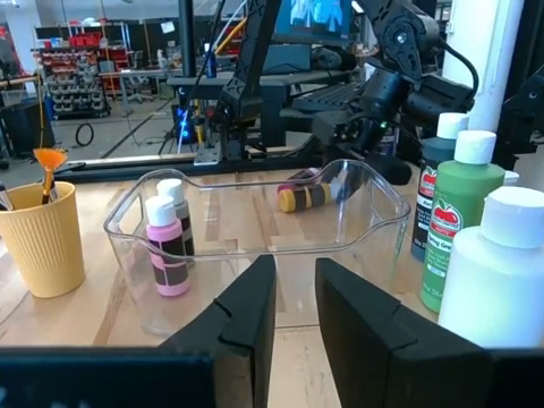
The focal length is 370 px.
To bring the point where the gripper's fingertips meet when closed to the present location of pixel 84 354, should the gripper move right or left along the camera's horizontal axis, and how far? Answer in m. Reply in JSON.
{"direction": "left", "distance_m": 0.025}

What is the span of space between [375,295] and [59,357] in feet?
0.20

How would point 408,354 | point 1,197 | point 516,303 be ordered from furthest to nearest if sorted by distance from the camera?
point 1,197
point 516,303
point 408,354

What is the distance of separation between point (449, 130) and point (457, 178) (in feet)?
0.28

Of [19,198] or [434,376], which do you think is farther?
[19,198]

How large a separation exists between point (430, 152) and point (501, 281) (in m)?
0.21

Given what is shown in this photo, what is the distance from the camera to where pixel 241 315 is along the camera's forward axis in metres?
0.07

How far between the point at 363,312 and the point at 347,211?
363mm

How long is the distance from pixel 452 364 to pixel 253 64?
0.62 m

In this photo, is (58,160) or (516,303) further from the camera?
(58,160)

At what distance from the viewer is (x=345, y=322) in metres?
0.08

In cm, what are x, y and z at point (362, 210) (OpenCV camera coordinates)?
(9.9, 0.7, 40.9)

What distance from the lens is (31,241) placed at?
1.164 ft

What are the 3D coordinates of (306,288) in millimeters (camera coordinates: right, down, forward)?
(28, 69, 300)

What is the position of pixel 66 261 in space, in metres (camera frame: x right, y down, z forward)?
(-0.217, 0.061, 0.379)

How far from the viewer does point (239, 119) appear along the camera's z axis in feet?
2.17

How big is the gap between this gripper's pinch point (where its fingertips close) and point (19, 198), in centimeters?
37.8

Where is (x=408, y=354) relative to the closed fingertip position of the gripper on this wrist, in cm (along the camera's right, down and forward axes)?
(1.4, 0.3, -5.4)

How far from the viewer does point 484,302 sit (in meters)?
0.19

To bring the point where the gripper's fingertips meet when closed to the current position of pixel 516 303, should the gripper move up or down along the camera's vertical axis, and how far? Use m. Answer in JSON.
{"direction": "down", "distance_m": 0.028}

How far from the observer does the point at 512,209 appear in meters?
0.18

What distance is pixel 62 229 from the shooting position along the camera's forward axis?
0.38 m

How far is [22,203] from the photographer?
37.3 cm

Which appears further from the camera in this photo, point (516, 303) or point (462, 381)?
point (516, 303)

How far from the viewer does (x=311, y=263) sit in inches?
11.32

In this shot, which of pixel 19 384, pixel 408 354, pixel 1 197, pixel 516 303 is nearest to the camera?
pixel 19 384

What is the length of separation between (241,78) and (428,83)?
31.1 cm
